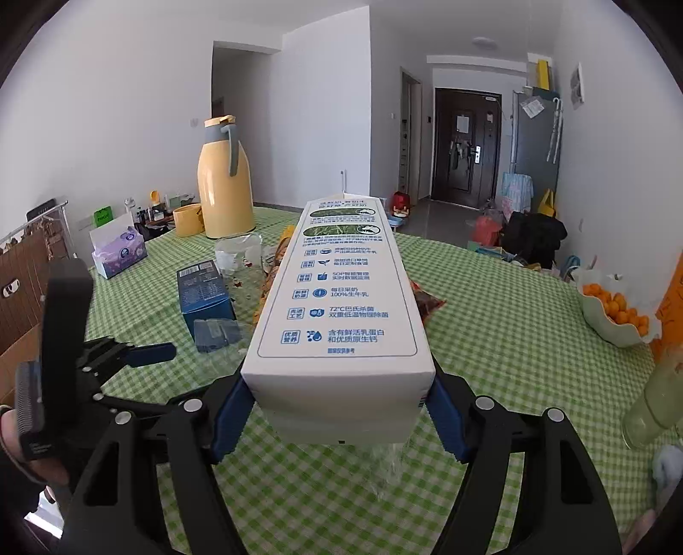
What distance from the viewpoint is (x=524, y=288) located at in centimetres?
39.1

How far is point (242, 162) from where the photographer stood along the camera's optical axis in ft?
1.844

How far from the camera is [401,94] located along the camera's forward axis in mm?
2713

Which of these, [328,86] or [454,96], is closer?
[328,86]

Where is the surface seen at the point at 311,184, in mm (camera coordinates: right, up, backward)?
(-358, 1243, -3157)

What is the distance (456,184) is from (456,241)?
2.083 metres

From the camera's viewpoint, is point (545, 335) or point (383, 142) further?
point (383, 142)

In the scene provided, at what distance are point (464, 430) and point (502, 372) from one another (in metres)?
0.233

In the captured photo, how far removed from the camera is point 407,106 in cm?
304.7

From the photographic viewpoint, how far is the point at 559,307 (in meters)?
0.333

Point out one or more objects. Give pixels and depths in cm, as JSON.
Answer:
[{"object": "dark blue cardboard box", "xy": [202, 293], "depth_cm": 27.7}, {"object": "grey handle", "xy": [233, 153], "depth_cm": 50.3}, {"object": "tall milk carton", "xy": [341, 308], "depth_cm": 11.8}, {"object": "desk", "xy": [490, 341], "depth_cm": 28.4}]

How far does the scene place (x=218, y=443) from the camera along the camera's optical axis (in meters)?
0.061

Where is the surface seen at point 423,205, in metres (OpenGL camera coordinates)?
(1.373, 1.265, -4.025)

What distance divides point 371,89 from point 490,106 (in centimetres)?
249.1

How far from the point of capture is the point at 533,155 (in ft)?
6.212

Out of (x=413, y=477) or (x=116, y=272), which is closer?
(x=413, y=477)

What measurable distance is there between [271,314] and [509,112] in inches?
190.36

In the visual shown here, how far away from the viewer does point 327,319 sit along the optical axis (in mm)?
112
